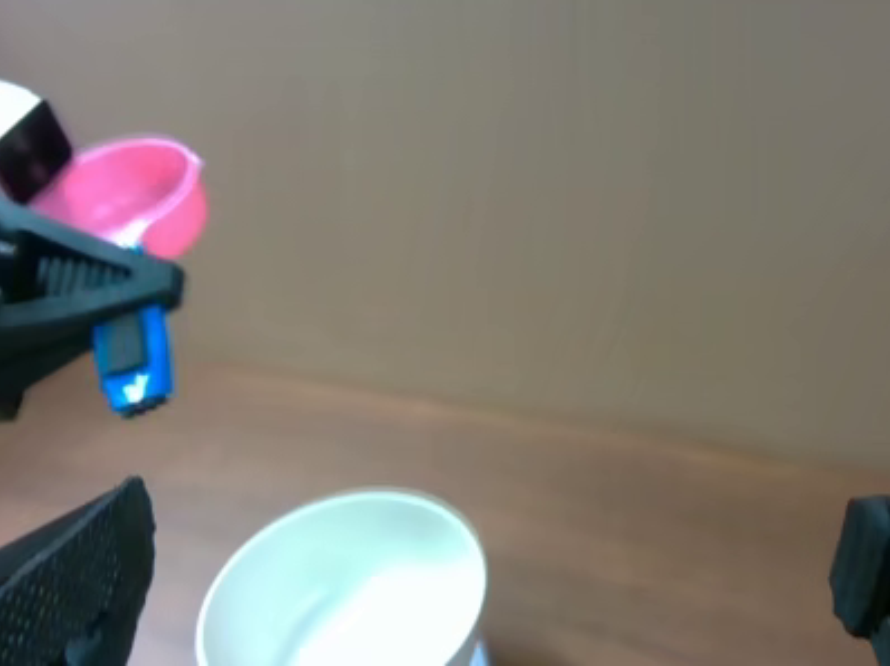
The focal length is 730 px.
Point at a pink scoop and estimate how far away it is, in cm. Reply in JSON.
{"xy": [128, 195], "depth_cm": 35.3}
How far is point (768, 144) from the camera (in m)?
0.545
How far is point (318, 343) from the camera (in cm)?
81.7
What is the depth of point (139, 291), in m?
0.273
